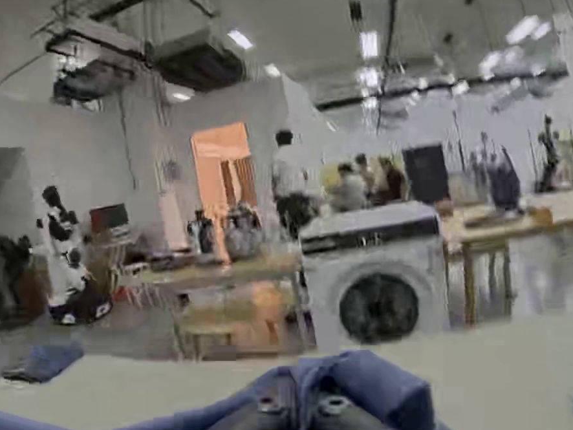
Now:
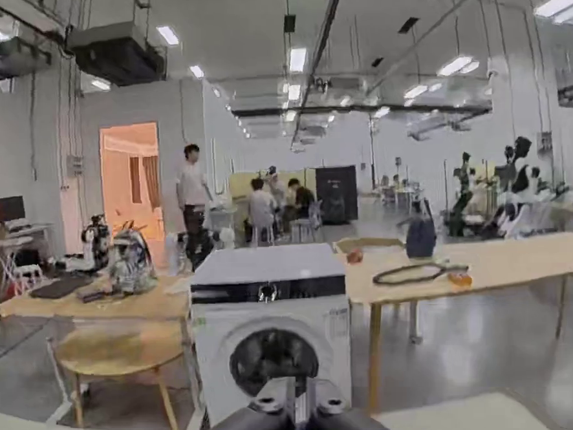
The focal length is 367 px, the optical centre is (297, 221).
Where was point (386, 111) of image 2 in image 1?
[465, 86]
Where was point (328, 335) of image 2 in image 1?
[427, 275]
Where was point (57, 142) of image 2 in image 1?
[151, 151]
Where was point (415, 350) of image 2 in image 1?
[512, 303]
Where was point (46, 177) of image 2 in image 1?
[145, 184]
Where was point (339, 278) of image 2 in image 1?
[433, 221]
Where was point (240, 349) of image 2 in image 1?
[348, 296]
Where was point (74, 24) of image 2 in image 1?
[151, 41]
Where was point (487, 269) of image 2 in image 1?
[567, 208]
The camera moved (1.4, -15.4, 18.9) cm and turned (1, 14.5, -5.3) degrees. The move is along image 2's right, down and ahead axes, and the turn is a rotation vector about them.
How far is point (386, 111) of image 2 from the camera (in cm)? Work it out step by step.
In image 1: (465, 86)
Lens distortion: too large to triangulate
Estimated depth ≈ 793.2 cm
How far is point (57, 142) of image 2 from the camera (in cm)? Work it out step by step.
In image 1: (151, 151)
Lens distortion: too large to triangulate
Estimated depth ≈ 512.6 cm
